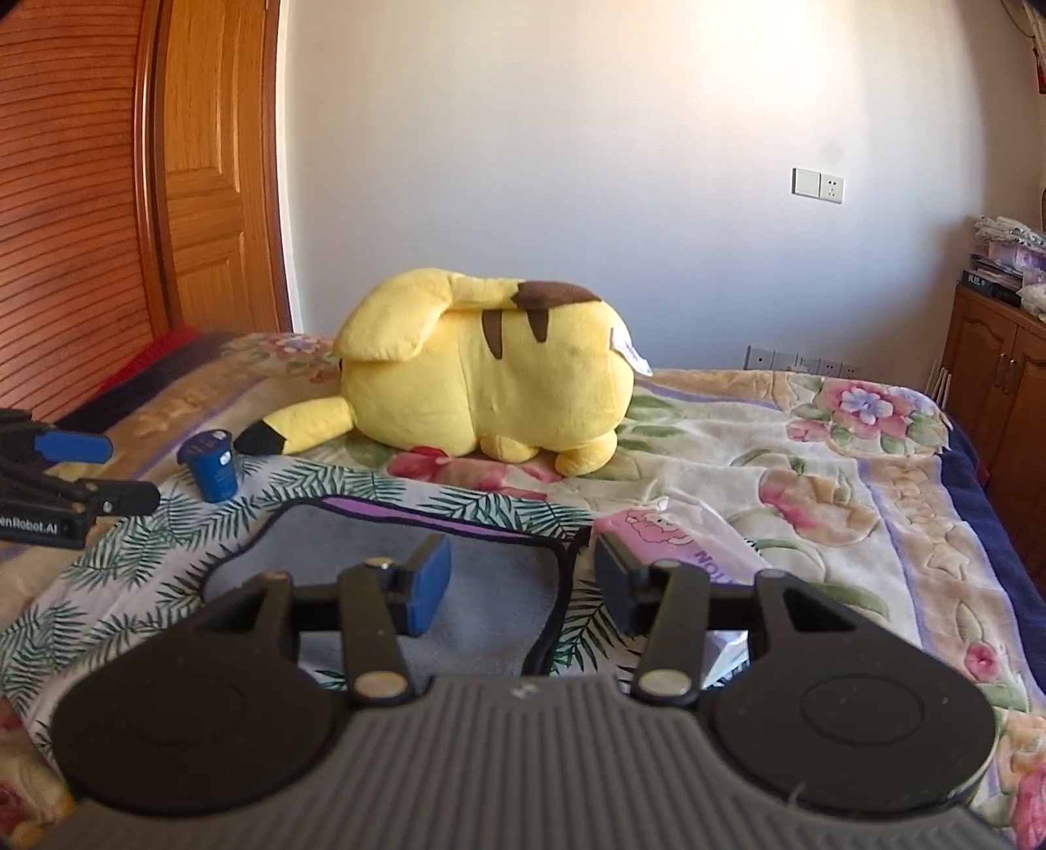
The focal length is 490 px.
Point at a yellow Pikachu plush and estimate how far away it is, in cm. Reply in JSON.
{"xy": [452, 361], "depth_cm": 57.4}
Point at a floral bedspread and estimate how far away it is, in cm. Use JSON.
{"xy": [826, 470], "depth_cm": 56.0}
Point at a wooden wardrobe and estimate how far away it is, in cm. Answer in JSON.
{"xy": [139, 214], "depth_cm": 64.3}
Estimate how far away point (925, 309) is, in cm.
116.5
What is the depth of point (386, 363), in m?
0.565
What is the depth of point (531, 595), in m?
0.366
